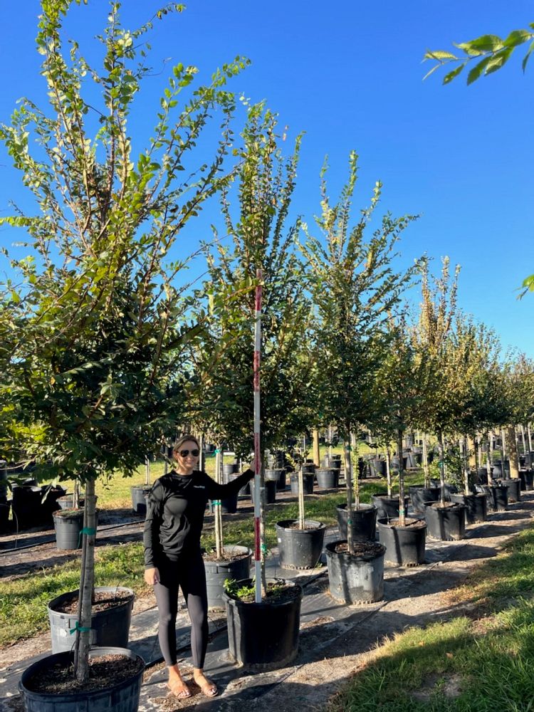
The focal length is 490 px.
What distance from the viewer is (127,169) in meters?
3.39

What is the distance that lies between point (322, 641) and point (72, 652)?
2.63 m

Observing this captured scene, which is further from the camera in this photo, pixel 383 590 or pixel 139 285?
pixel 383 590

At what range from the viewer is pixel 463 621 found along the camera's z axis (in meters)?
5.07

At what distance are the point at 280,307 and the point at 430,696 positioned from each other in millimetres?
3271

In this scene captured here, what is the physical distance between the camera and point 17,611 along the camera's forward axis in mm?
6129

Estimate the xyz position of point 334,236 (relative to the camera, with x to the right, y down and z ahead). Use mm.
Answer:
(975, -1711, 6992)

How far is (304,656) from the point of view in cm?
480

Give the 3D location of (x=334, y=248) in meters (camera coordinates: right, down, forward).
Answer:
(0.98, -1.55, 7.00)

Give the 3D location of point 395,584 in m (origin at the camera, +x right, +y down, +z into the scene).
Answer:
(1.85, 3.28, 7.01)

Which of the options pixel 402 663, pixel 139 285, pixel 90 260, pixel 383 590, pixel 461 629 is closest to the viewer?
pixel 90 260

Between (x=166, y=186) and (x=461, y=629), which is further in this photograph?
(x=461, y=629)

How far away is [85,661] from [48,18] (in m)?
4.26

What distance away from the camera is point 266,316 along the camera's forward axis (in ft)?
14.1

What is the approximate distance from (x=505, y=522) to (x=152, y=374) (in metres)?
10.7

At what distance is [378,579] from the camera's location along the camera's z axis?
6281 millimetres

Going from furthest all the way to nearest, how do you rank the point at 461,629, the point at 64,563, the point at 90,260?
the point at 64,563 > the point at 461,629 > the point at 90,260

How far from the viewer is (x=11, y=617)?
598 centimetres

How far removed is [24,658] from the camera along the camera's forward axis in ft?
16.1

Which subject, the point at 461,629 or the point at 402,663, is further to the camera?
the point at 461,629

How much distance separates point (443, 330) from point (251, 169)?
6.87 meters

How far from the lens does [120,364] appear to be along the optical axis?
11.3 ft

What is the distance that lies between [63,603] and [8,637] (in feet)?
4.54
